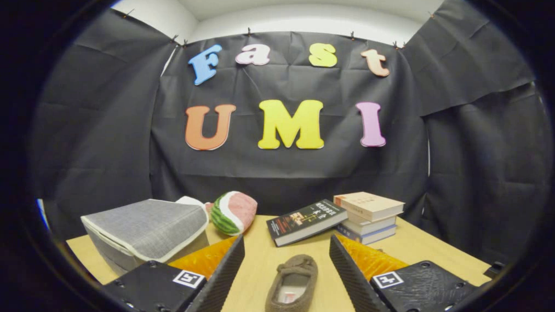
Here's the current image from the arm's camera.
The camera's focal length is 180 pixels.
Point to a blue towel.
I can't answer that: there isn't a blue towel in the photo.
Find the wooden table. Give the pixel, then the depth in centimetres.
[421, 248], 31.4 cm
How far into the scene is the watermelon-slice toy at [233, 212], counting from the camera?
54.8 cm
Find a dark book and give the pixel.
[306, 221]
Depth reading at the surface at [371, 234]?
43.7 cm
How far is the small brown fuzzy shoe at [292, 289] from where the picture was taken?
25.5 cm
